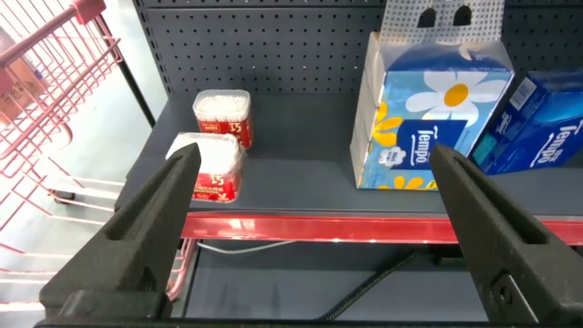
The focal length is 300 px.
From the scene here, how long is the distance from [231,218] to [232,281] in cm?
41.3

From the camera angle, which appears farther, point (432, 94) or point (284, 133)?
point (284, 133)

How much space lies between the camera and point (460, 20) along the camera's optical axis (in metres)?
0.312

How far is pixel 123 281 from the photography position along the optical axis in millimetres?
67

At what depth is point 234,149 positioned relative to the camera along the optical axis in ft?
1.328

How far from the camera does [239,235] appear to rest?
0.448 metres

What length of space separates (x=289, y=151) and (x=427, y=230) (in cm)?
24.2

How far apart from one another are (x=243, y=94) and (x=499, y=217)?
438mm

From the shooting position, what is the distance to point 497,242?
0.273 feet

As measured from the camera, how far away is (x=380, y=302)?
722 millimetres

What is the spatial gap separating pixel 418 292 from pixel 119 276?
814 mm

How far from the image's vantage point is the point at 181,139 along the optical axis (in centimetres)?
40.3

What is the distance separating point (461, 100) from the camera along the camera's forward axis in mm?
323

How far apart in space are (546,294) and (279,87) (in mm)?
579

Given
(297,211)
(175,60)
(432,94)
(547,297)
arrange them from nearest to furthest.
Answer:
(547,297)
(432,94)
(297,211)
(175,60)

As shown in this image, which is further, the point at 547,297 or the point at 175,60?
the point at 175,60

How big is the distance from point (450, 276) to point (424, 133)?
1.877ft

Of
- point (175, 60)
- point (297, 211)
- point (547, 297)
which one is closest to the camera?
point (547, 297)

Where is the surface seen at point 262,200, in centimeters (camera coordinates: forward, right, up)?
(43.5, -3.9, -5.7)

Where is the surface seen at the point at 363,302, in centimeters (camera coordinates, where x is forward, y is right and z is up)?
(72.2, 17.9, -34.3)

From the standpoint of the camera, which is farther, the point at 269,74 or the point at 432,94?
the point at 269,74

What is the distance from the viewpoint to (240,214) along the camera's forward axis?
428mm

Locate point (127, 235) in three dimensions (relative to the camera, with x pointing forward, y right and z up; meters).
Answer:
(0.083, -0.045, -0.020)
